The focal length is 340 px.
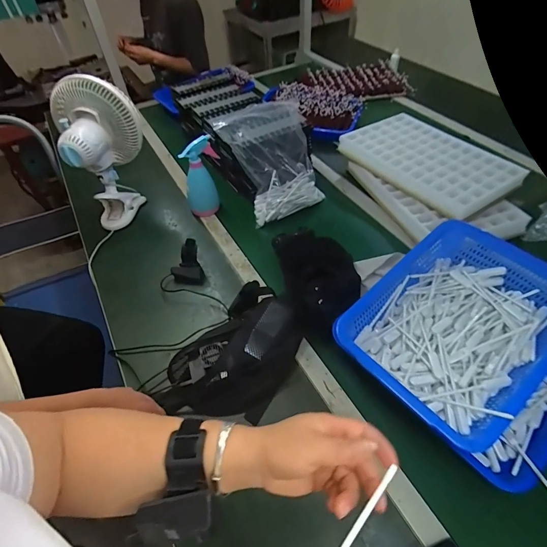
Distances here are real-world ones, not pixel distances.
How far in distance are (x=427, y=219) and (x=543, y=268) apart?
0.27 metres

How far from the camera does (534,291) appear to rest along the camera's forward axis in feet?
1.95

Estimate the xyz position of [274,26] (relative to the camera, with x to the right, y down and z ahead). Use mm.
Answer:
(4, -1440, 1989)

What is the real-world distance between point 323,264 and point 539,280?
1.298 feet

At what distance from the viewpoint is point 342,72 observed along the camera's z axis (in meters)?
1.41

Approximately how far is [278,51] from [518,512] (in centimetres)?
236.9

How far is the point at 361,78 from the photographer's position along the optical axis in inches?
53.06

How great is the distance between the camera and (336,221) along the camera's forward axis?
867mm

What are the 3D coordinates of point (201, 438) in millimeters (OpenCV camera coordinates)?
(-68, 154, 319)

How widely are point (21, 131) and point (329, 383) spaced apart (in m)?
1.68

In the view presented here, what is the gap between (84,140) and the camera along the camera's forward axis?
32.40 inches

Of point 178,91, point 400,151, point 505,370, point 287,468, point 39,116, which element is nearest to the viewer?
point 287,468

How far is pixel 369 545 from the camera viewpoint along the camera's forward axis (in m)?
0.48

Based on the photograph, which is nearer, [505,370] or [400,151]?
[505,370]

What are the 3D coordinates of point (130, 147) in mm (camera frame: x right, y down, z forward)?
(-367, -324, 877)

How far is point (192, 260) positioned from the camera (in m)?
0.77

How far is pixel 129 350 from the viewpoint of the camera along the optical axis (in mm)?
683

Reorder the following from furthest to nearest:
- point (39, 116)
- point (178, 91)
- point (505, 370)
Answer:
point (39, 116) → point (178, 91) → point (505, 370)

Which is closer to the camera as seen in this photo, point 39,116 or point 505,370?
point 505,370

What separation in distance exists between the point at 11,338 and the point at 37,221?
3.170 feet

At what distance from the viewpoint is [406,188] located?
86.7 centimetres

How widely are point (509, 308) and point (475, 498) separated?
37.1 cm

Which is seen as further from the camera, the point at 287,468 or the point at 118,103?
the point at 118,103
